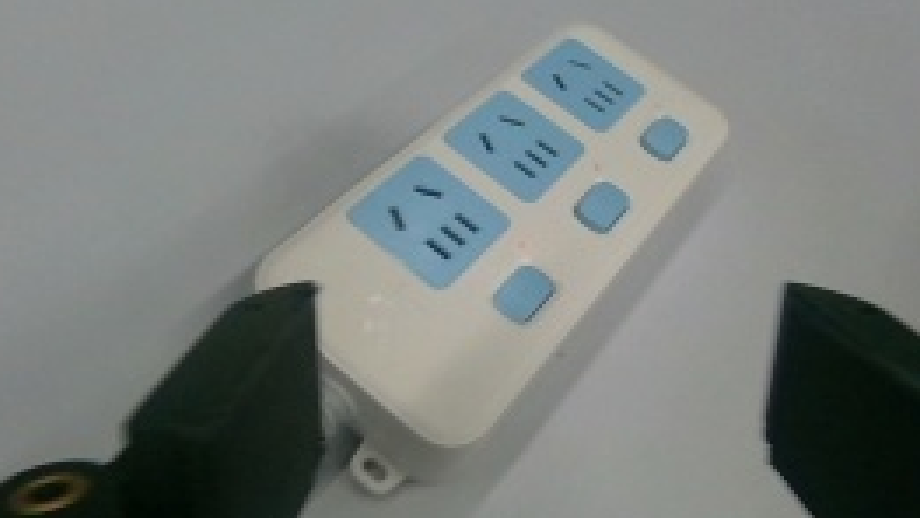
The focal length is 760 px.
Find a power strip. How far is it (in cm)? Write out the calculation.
Position in the image: (466, 257)
Endpoints: (416, 142), (570, 337)
Span in the image = √((570 - 416)² + (337 - 142)²) = 248 px
Physical span ≈ 7.3 cm
Distance = focal length × physical span / span in the image = 760 × 7.3 / 248 = 22.4 cm
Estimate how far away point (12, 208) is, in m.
0.213
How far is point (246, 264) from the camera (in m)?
0.222
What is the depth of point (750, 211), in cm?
28.5
